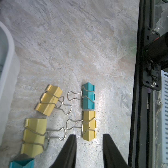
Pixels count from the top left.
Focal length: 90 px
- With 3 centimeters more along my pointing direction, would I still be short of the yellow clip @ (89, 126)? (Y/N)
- Y.
